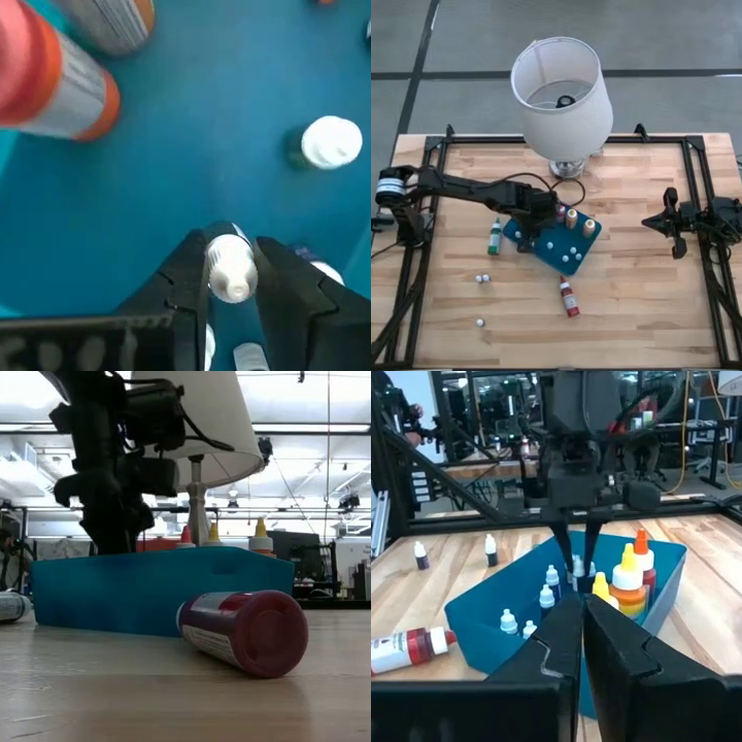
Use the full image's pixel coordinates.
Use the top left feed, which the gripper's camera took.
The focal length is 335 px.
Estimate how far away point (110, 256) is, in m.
0.156
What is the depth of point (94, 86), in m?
0.116
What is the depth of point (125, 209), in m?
0.154
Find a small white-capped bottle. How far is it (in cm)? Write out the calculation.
Position in the image: (230, 264)
Endpoints: (229, 234), (234, 303)
Size in pixels = √((234 − 229)² + (303 − 234)²) = 69 px
Real size ≈ 2.0 cm
Depth = focal length × real size / size in pixels = 335 × 2.0 / 69 = 9.7 cm
